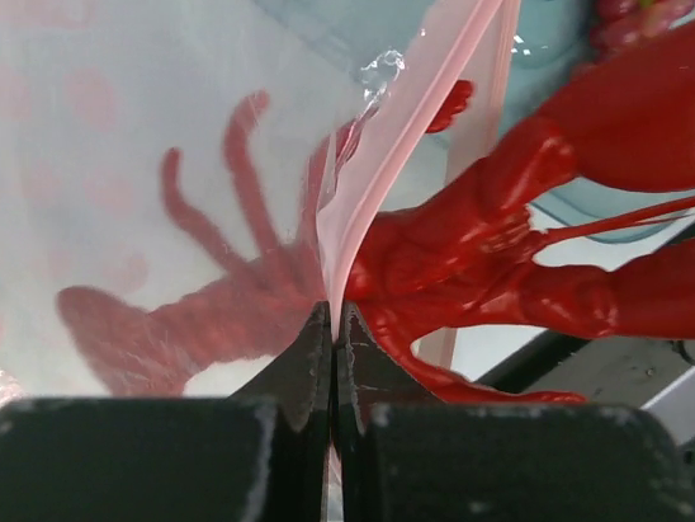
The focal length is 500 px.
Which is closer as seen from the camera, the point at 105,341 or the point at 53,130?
the point at 53,130

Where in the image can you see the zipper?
[402, 122]

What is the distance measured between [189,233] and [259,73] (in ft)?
0.357

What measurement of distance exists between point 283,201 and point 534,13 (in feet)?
0.650

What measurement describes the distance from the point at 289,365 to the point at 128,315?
0.248 m

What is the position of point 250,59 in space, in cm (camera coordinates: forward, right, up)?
(29.4, -5.8, 12.1)

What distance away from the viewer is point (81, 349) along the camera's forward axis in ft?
1.002

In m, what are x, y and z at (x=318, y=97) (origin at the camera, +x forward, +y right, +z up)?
(0.311, -0.018, 0.103)

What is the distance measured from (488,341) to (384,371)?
0.331 meters

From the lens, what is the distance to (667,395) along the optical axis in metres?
0.512

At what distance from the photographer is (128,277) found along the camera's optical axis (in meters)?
0.312

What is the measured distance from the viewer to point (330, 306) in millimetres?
138

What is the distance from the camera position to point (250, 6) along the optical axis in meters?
0.276

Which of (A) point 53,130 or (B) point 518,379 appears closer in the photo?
(A) point 53,130

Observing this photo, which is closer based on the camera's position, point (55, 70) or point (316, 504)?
point (316, 504)

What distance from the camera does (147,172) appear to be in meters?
0.303

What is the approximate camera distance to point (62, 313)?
0.304 metres

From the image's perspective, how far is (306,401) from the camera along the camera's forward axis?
0.078 m
